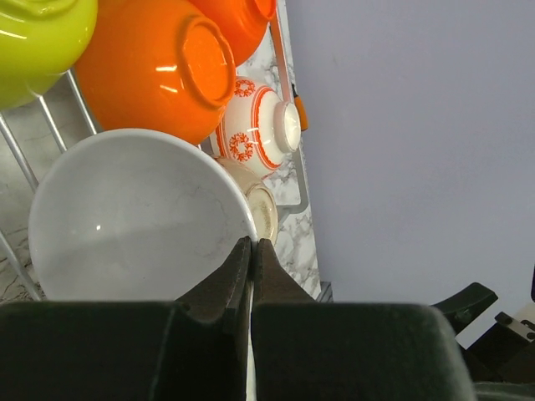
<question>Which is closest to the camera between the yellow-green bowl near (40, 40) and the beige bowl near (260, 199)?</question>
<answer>yellow-green bowl</answer>
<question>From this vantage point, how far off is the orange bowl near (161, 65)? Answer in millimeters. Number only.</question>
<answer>185</answer>
